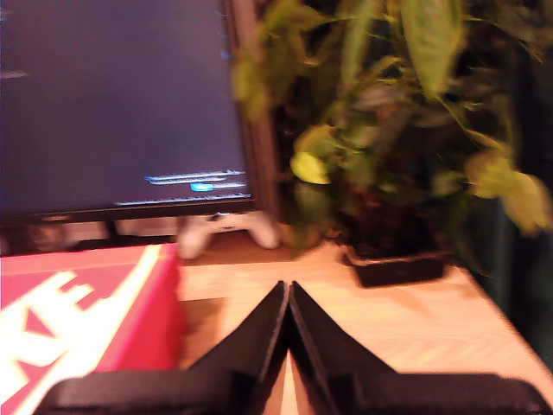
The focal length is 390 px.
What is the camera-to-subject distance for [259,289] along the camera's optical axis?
536mm

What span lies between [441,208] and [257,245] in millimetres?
291

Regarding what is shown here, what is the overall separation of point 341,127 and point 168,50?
218mm

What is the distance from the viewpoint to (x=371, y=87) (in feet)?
1.381

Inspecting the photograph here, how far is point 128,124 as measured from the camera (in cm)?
48.6

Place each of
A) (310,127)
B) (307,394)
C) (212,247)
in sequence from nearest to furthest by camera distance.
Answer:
1. (307,394)
2. (310,127)
3. (212,247)

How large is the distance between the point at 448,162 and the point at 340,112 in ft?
0.442

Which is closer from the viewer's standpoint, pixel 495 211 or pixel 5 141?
pixel 5 141

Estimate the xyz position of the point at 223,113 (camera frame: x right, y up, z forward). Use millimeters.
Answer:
(-70, 112, 470)

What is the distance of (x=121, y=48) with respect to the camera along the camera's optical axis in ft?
1.503

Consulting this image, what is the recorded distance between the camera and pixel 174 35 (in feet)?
1.468

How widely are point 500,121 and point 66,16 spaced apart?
499mm

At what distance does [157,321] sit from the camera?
37.7 cm

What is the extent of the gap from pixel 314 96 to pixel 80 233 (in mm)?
497

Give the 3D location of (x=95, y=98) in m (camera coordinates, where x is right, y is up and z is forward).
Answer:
(-0.226, 0.133, 0.480)

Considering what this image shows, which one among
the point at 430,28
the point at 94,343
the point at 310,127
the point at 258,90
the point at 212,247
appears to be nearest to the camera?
the point at 430,28

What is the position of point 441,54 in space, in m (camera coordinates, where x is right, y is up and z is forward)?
(0.097, 0.093, 0.241)

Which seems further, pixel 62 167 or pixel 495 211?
pixel 495 211

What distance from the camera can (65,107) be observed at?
1.599ft

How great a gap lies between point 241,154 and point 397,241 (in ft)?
0.848

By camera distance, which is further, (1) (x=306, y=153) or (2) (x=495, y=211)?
(2) (x=495, y=211)

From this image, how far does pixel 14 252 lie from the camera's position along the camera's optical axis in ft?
2.282

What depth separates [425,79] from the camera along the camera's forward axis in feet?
0.802
